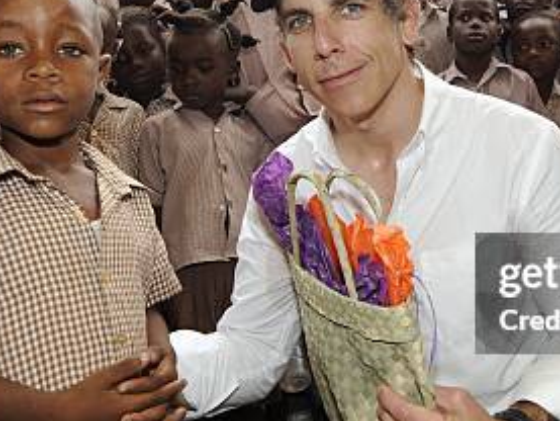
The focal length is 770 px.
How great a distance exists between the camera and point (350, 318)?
51.7 inches

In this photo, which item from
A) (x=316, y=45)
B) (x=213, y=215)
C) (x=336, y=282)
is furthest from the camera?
(x=213, y=215)

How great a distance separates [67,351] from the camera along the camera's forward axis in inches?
66.0

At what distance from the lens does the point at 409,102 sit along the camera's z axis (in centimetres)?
182

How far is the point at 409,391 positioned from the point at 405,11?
91 cm

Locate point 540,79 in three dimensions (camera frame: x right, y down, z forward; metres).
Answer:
(1.41, -0.70, 4.03)

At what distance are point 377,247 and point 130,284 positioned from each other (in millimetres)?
768

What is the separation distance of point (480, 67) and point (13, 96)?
2803mm

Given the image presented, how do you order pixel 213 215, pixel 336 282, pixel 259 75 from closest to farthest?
1. pixel 336 282
2. pixel 213 215
3. pixel 259 75

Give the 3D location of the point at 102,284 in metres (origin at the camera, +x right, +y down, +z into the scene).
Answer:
(-0.38, 0.16, 1.75)

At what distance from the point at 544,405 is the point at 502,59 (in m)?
3.23

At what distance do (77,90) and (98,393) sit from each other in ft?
2.08

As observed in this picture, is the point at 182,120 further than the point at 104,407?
Yes

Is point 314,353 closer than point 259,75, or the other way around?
point 314,353

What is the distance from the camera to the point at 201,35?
10.6ft

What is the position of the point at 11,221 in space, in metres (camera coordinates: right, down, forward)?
(-0.55, 0.02, 1.67)

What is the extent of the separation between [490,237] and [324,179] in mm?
530

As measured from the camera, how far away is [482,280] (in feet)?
5.57

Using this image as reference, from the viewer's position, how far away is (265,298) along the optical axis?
1916mm

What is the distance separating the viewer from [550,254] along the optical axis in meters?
1.68

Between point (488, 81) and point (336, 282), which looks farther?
point (488, 81)

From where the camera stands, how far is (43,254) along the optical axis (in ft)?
5.53

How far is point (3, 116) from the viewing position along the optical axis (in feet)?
5.59
